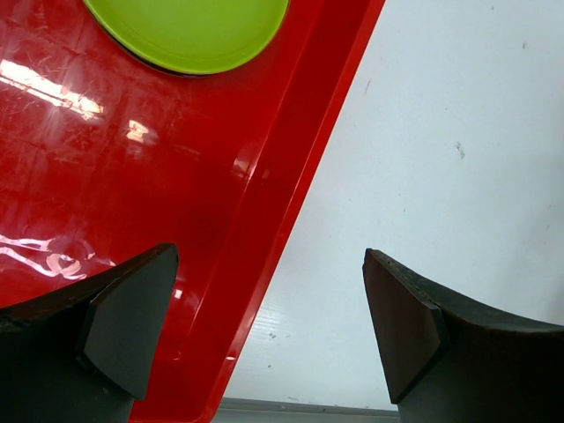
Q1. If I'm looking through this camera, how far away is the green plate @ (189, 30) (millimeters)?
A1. 238 millimeters.

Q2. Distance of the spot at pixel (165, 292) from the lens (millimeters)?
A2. 137 millimeters.

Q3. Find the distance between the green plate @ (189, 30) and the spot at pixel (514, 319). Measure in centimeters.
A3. 25.0 centimeters.

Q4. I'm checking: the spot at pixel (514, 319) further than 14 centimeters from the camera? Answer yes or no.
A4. No.

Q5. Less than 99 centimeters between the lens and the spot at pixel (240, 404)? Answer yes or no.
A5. Yes.

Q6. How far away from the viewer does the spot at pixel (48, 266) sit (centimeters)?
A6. 27.6 centimeters.

